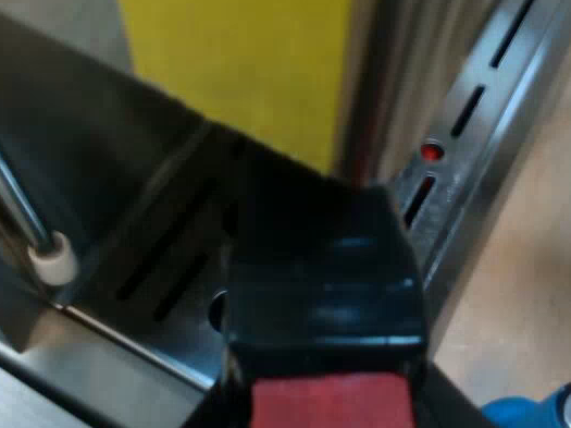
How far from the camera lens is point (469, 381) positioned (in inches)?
11.57

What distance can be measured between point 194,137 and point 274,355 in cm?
22.0

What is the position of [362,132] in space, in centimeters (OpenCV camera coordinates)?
(0.7, -0.8, 6.3)

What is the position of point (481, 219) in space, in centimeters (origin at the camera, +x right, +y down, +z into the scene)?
(8.3, 0.2, 27.9)

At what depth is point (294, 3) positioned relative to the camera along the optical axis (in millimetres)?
54

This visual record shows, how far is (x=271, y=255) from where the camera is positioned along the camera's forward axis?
8.2 centimetres

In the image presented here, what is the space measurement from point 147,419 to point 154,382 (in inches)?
0.50

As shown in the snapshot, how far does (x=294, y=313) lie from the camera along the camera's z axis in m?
0.078

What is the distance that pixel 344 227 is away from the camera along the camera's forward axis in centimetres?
8.6

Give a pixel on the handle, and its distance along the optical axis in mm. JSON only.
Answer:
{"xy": [5, 181], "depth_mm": 180}

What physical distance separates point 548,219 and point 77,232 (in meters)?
0.239

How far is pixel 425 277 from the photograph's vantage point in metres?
0.260

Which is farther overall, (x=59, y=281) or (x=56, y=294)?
(x=56, y=294)

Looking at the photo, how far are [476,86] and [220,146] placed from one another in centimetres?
12.5

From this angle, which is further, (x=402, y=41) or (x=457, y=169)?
(x=457, y=169)

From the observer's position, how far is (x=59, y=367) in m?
0.234

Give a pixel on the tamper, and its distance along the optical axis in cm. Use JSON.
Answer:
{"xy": [530, 420], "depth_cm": 24.1}

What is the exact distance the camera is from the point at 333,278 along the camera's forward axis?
8.1 centimetres

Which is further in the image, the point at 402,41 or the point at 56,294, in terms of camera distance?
the point at 56,294
